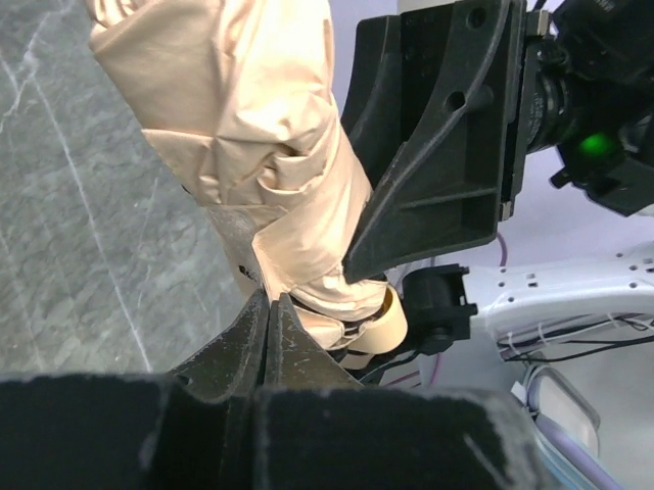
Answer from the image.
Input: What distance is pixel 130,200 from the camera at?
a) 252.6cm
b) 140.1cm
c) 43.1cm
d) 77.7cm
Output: c
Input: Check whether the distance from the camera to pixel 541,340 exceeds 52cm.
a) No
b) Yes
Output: b
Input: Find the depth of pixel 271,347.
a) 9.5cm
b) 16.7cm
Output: a
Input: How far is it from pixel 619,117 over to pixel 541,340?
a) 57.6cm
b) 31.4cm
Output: a
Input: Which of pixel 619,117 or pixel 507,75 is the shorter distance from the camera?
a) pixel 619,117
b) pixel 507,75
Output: b
